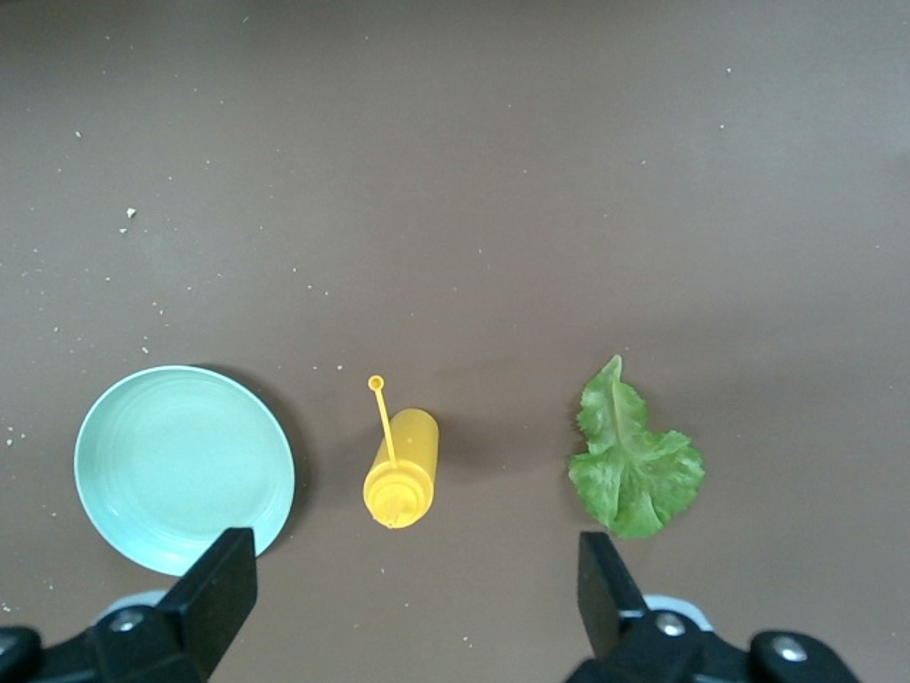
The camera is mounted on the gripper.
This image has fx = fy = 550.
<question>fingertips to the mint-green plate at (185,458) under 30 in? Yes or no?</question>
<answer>yes</answer>
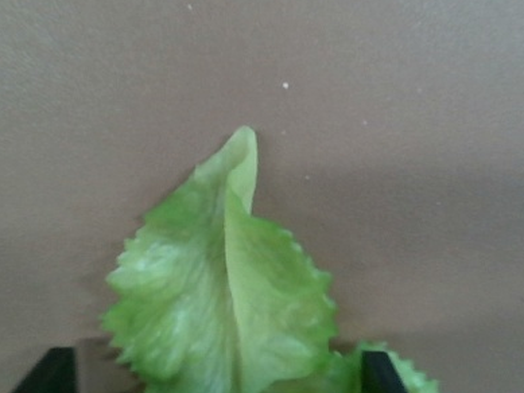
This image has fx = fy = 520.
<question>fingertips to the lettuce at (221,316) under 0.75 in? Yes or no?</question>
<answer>no</answer>
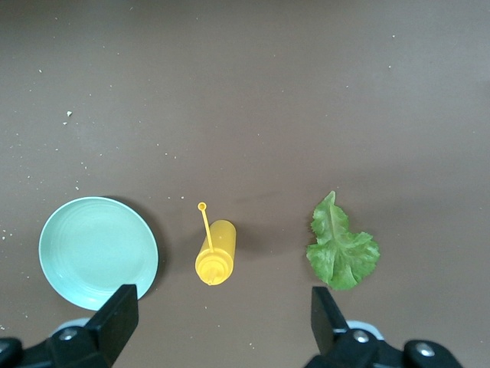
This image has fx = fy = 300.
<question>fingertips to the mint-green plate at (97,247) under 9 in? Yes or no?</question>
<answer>no</answer>
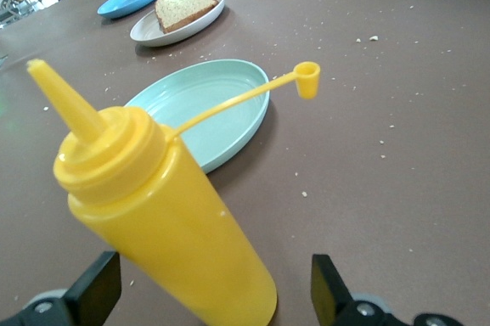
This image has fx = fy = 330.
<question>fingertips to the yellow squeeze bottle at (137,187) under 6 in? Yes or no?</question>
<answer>yes</answer>
